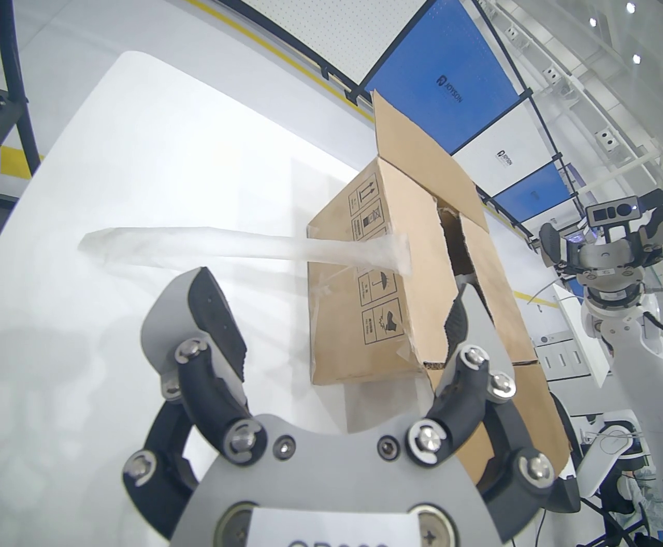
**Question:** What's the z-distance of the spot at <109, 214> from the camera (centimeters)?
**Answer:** 23.6 centimetres.

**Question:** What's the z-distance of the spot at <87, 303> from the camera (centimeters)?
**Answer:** 20.1 centimetres.

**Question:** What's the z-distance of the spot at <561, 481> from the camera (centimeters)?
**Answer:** 124.6 centimetres.

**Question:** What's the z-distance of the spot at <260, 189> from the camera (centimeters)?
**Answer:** 37.0 centimetres.

